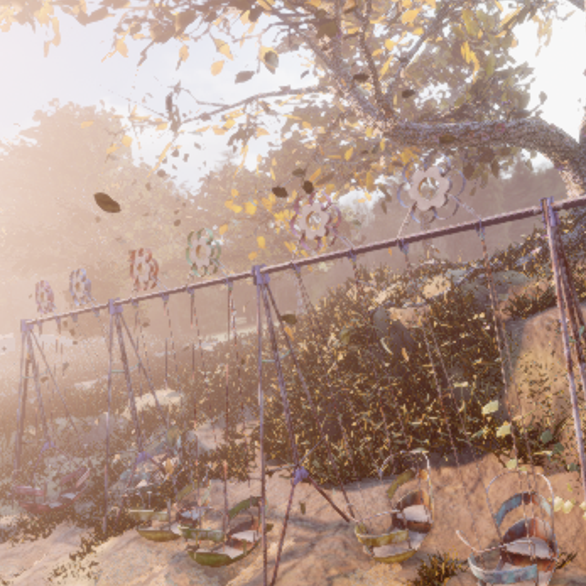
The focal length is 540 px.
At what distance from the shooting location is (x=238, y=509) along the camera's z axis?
43.8 ft

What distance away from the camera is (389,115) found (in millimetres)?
20235

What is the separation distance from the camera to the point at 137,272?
14654 mm

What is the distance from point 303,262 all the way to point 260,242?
19.6 metres

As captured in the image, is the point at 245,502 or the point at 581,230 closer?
the point at 245,502

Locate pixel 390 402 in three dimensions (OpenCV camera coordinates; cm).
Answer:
(294, 324, 1635)

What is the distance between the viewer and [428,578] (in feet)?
33.1

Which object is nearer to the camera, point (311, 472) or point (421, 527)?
point (421, 527)

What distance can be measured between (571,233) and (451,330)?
24.6 feet

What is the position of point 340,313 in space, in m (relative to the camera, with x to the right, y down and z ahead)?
(2.42, 0.96, 27.51)

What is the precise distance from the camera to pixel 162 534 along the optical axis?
13.6 m

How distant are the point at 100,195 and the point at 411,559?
31.5 ft

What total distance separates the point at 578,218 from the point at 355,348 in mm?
10578

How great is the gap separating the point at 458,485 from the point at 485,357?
404cm

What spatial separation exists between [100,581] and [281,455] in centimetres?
679

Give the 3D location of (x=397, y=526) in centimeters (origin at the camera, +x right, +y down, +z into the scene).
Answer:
(227, 499, 1195)

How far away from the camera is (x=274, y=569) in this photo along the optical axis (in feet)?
36.1

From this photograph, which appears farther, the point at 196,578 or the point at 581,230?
the point at 581,230

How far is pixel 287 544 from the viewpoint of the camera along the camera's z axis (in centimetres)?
1304

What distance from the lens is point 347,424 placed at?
17031 mm

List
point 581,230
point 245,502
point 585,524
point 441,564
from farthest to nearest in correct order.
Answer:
point 581,230 > point 245,502 > point 585,524 > point 441,564

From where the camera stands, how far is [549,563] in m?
9.57

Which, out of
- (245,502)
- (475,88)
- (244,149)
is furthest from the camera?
(244,149)
